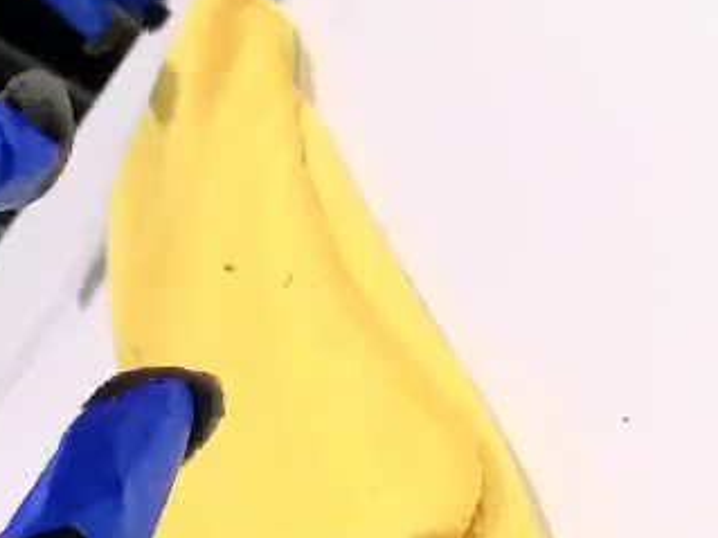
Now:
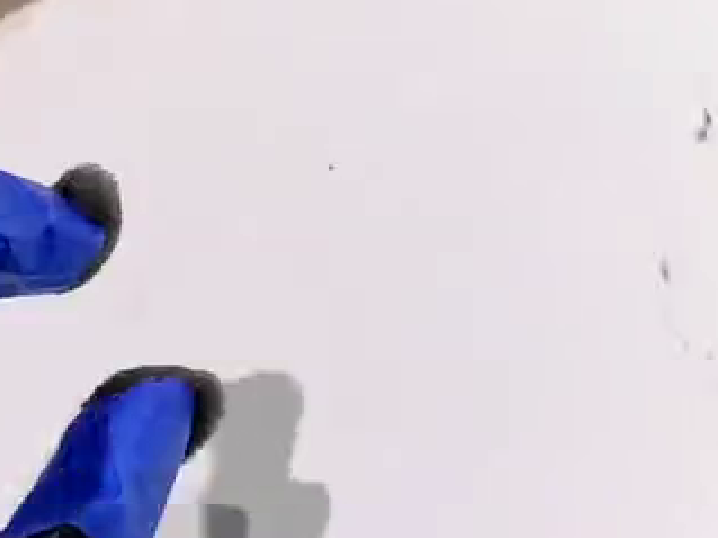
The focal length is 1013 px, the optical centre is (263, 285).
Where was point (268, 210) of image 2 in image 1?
[594, 487]
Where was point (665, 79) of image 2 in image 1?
out of view
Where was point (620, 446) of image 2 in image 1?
out of view
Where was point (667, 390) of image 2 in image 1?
out of view
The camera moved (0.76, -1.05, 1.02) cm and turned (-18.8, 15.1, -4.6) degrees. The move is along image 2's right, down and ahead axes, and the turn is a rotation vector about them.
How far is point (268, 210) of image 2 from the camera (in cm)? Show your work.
In image 1: (594, 487)
Lens distortion: small
Without the rotation = (594, 487) rotated by (18.8, -15.1, 4.6) degrees = (309, 162)
Parallax in y = 162 − 210 = -48 px
Pixels from centre = 162 − 285 = -123 px
Depth = (focal length × move down − pixels from centre × move ahead) / parallax = (1013 × (-1.05) − (-123) × 1.02) / (-48) = (-1063.65 − (-125.46)) / (-48) = -938.19 / (-48) = 19.5 cm
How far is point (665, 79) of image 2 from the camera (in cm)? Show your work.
In image 1: out of view, so can't triangulate
Depth by eye ≈ 14.6 cm
